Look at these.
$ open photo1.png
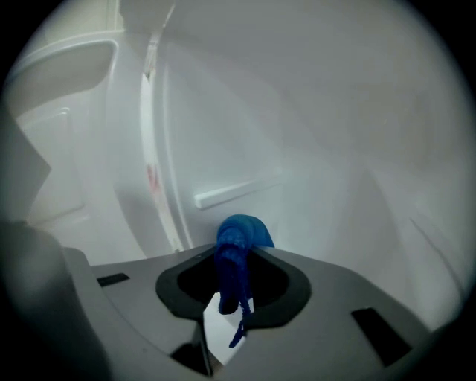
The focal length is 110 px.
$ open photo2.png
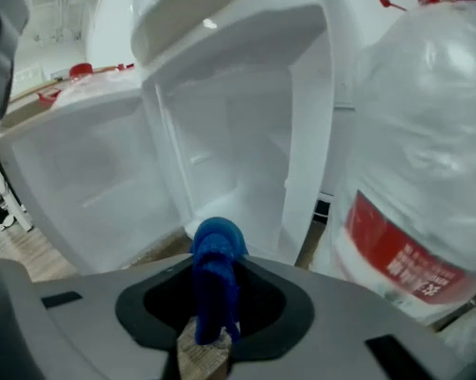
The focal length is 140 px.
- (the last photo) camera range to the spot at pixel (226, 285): 8 centimeters
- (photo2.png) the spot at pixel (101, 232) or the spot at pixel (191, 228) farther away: The spot at pixel (191, 228)
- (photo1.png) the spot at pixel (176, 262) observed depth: 6 centimeters
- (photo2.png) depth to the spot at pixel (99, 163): 18 centimeters
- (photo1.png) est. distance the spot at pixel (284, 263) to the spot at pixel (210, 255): 6 centimeters
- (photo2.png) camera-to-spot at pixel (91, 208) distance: 18 centimeters
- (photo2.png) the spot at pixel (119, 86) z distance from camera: 20 centimeters
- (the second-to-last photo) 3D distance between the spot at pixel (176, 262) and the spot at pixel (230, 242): 4 centimeters
